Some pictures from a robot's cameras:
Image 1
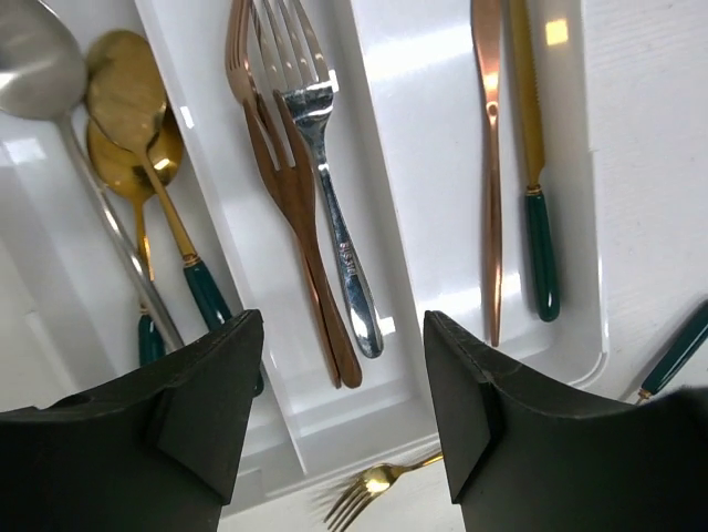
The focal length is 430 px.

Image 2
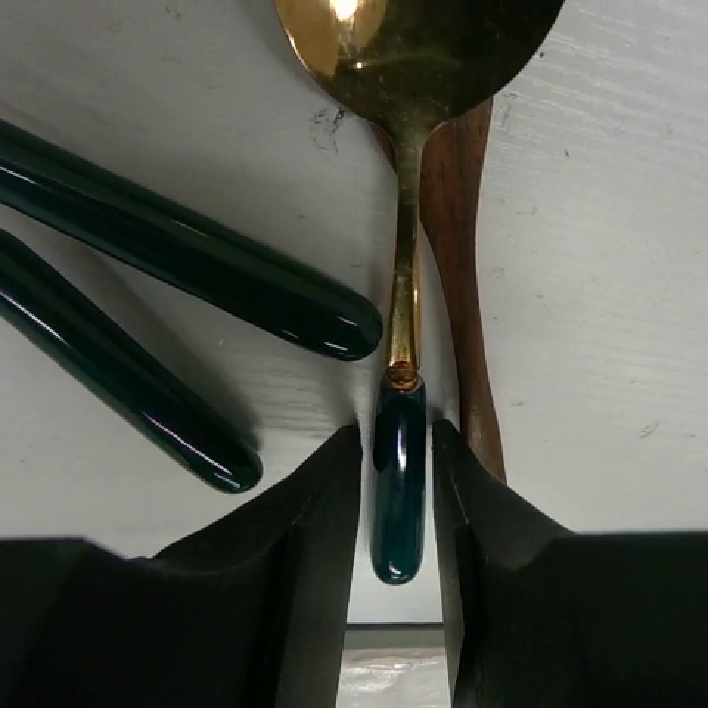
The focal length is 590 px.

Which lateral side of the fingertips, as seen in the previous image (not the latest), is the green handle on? right
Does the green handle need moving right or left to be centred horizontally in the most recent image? right
